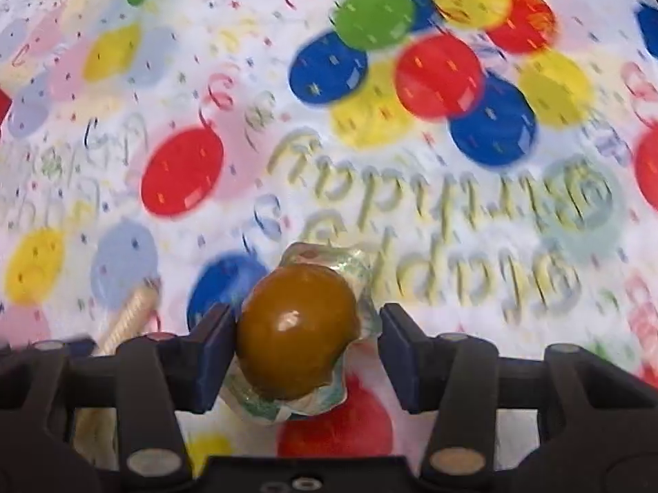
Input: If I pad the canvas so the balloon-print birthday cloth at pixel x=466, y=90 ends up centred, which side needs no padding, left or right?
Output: left
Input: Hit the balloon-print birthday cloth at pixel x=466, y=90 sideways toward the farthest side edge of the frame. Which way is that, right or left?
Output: left
